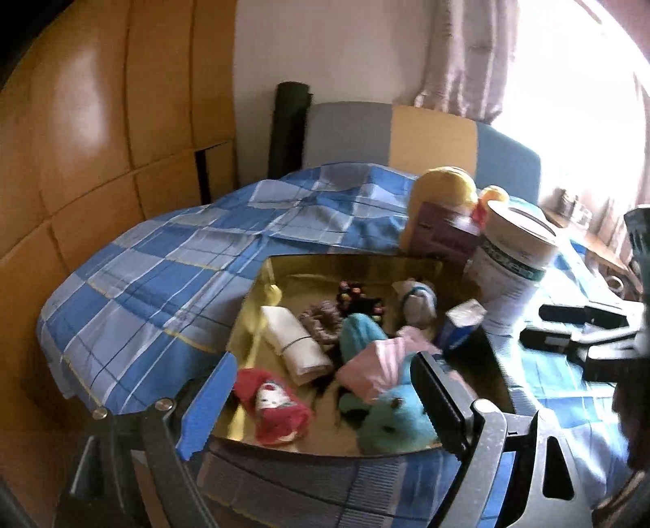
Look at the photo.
toward the red cartoon sock, the camera-relative depth direction for the purple box at [443, 235]: closer
For horizontal centring in the image, the blue-white tissue pack has to move to the left.
the on-screen vertical direction for getting the purple box at [443, 235] to the pink cloth at [378, 365] is down
Horizontally in the image, the pink cloth at [378, 365] is, relative to the green label, to the left.
